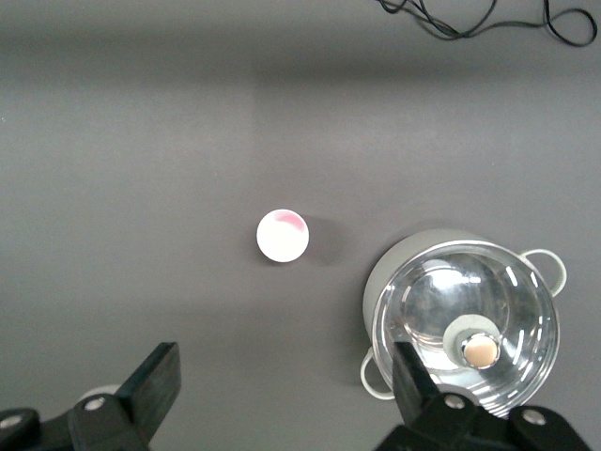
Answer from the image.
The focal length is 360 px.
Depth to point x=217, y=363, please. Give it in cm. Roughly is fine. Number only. 64
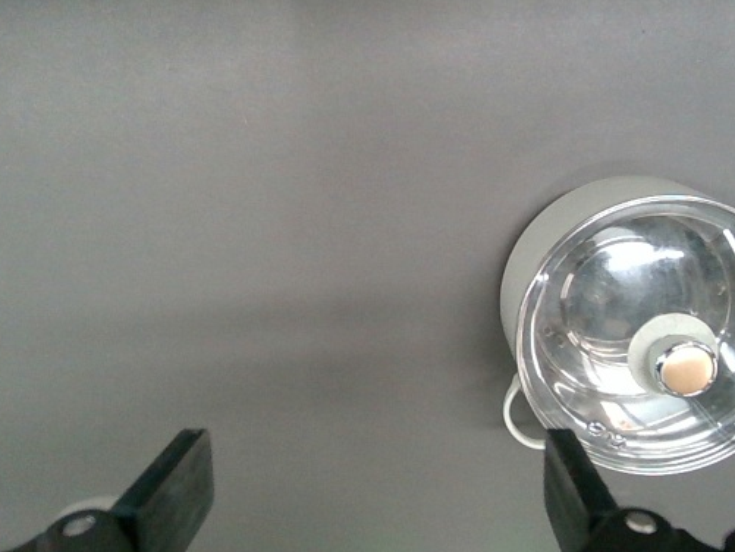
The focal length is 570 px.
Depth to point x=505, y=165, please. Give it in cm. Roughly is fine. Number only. 56
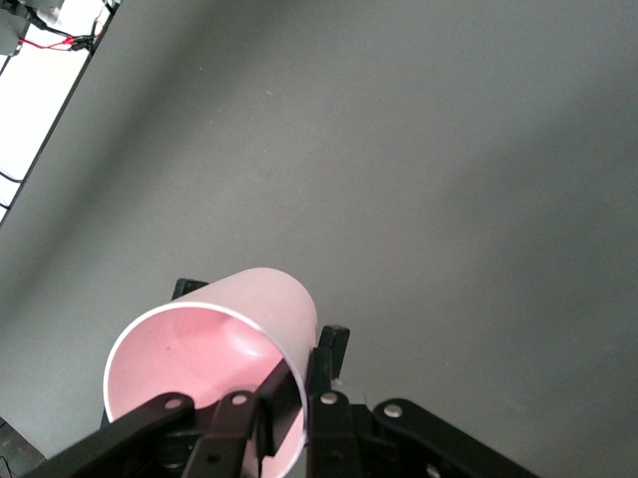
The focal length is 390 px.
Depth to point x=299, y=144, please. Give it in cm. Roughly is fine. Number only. 55
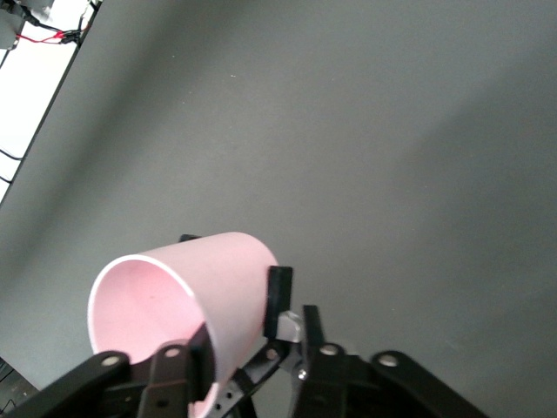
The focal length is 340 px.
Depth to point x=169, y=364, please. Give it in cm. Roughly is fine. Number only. 11
